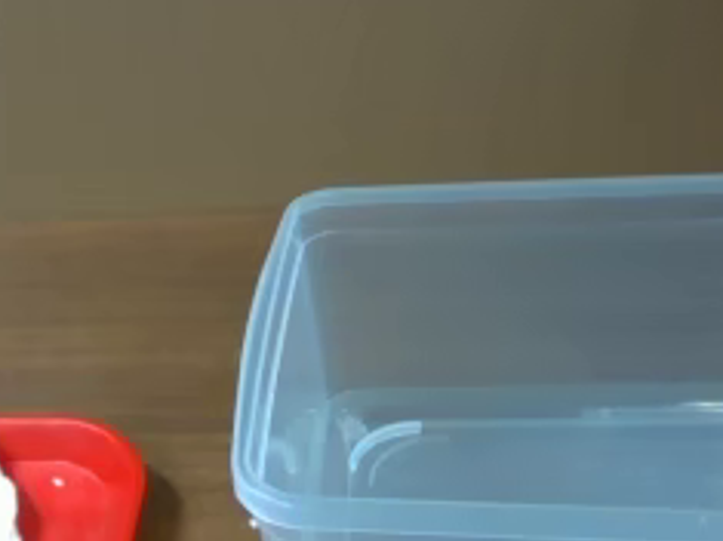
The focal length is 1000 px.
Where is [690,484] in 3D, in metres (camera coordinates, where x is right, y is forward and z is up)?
(0.117, 0.391, -0.077)

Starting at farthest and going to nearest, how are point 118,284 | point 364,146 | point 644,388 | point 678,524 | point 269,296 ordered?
1. point 364,146
2. point 118,284
3. point 644,388
4. point 269,296
5. point 678,524

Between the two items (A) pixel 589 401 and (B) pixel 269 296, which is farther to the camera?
(A) pixel 589 401

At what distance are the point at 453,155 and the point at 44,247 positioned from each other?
255 millimetres

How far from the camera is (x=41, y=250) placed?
59.1 centimetres

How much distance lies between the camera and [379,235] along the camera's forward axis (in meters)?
0.39

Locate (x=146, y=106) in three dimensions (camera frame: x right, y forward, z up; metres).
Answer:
(-0.132, 0.595, 0.101)

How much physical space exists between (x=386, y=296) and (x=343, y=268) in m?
0.02

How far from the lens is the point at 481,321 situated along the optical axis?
413 mm

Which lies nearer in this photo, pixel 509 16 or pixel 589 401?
pixel 589 401

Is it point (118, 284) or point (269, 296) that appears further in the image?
point (118, 284)

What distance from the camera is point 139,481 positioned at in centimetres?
37.7

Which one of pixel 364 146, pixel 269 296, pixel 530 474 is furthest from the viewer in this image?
pixel 364 146

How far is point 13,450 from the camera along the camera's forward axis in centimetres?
40.3

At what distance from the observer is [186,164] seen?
614mm

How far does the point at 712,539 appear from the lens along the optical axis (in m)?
0.23

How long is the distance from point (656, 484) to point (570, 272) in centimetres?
8.3

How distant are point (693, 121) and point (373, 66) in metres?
0.19

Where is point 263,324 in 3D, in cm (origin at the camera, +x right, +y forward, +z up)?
(-3.1, 30.6, -1.6)

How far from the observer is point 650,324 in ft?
1.36

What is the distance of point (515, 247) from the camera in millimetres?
396

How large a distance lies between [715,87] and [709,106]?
0.44 inches

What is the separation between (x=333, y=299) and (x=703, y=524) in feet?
0.62
